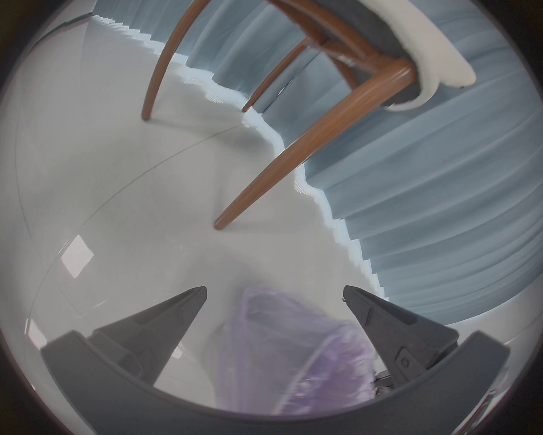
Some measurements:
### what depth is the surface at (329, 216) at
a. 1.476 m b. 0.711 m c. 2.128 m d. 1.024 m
b. 0.711 m

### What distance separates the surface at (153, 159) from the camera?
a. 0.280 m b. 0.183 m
a. 0.280 m

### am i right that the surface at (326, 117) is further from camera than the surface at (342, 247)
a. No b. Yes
a. No

